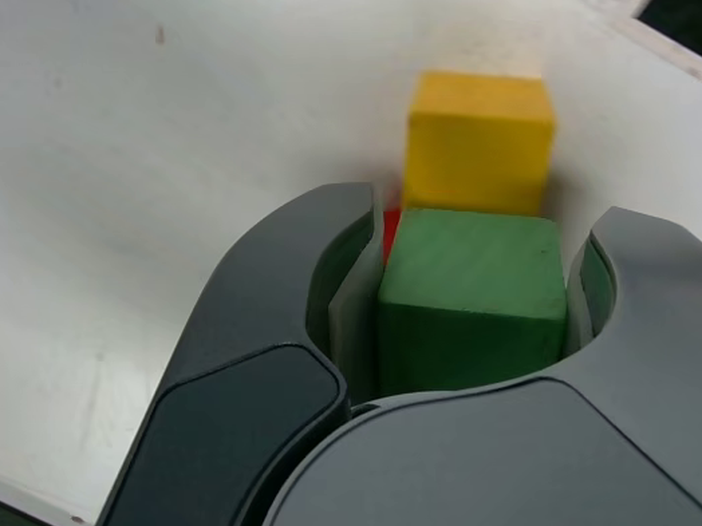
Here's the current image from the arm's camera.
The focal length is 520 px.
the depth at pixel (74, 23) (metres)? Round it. The camera sees pixel (74, 23) at a depth of 0.18 m.
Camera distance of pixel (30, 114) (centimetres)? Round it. The distance from the camera to pixel (30, 114) is 20 cm.
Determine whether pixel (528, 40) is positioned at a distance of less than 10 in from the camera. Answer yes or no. yes
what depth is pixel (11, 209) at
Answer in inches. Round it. Pixel (11, 209) appears at a camera distance of 9 in.
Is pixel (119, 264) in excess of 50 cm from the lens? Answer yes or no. no
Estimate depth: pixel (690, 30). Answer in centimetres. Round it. Measured from the camera, pixel (690, 30) is 15 cm away.
